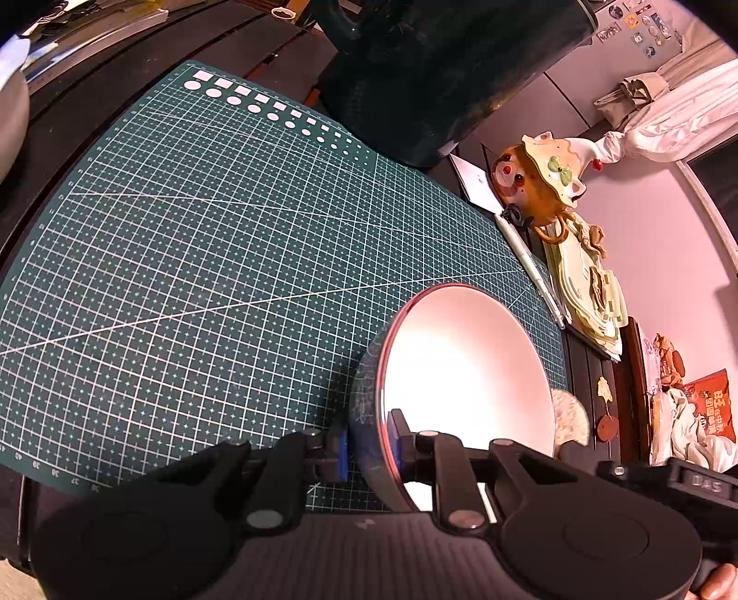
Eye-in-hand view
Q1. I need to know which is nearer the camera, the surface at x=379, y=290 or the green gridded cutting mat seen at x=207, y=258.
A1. the green gridded cutting mat seen at x=207, y=258

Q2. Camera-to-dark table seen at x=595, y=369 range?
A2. 14.9 in

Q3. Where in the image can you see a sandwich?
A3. not in this picture

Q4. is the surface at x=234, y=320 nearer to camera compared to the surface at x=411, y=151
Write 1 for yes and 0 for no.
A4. 1

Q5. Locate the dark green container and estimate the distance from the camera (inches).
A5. x=438, y=78, 7.7 in

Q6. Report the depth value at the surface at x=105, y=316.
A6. 4.6 in

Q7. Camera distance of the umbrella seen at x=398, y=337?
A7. umbrella not visible

